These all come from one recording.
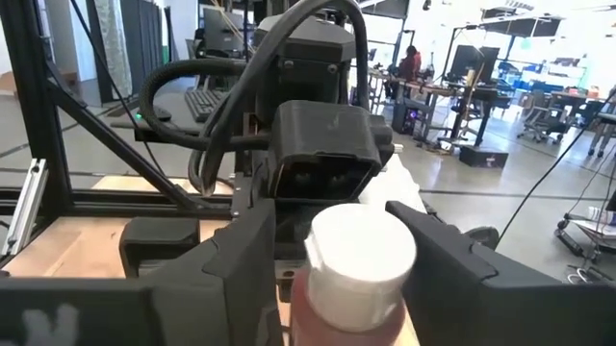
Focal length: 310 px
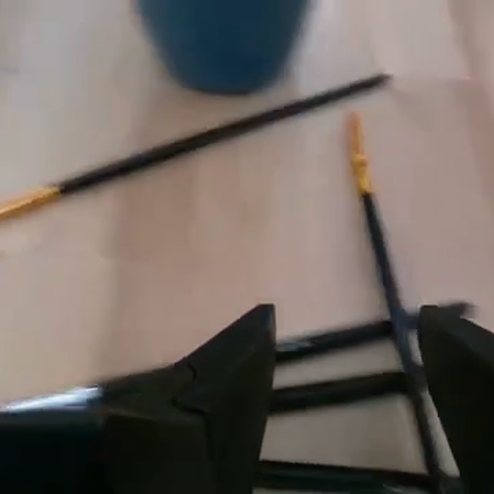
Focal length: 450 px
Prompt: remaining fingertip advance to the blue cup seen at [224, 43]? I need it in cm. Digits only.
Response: 7.0

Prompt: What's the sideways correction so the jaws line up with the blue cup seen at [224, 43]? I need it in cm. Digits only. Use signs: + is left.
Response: 4.0

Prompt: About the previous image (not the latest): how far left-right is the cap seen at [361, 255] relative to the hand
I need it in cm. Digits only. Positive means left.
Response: -0.4

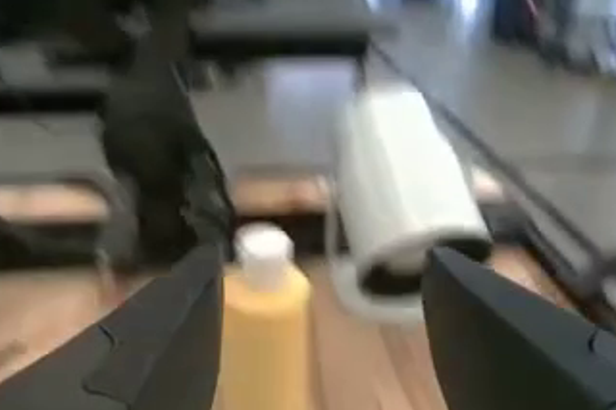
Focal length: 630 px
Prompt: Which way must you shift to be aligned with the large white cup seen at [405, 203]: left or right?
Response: right

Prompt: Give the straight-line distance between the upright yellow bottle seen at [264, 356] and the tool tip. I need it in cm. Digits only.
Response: 23.9

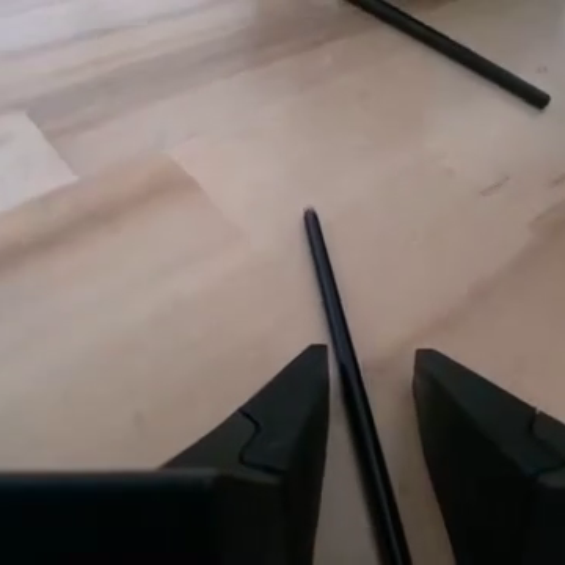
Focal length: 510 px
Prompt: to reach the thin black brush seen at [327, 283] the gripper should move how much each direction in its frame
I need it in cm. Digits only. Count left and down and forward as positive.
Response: [1.0, -1.6, 1.4]

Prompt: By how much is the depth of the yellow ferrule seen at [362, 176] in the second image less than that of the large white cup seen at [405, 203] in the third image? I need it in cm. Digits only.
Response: 29.9

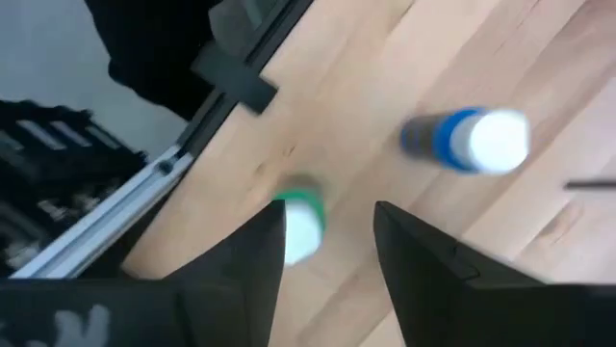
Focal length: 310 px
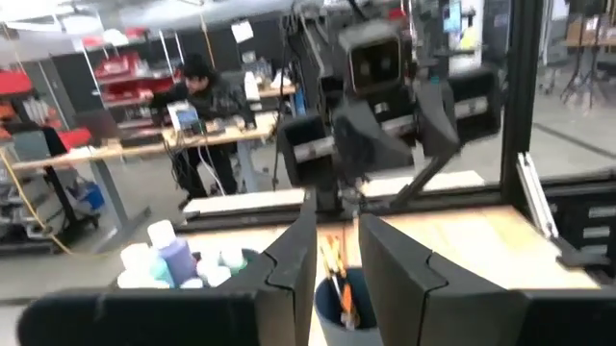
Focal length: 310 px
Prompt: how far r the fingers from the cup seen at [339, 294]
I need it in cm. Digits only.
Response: 22.1

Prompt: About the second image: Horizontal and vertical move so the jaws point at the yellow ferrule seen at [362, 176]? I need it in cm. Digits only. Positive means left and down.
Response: [-0.8, -2.7]

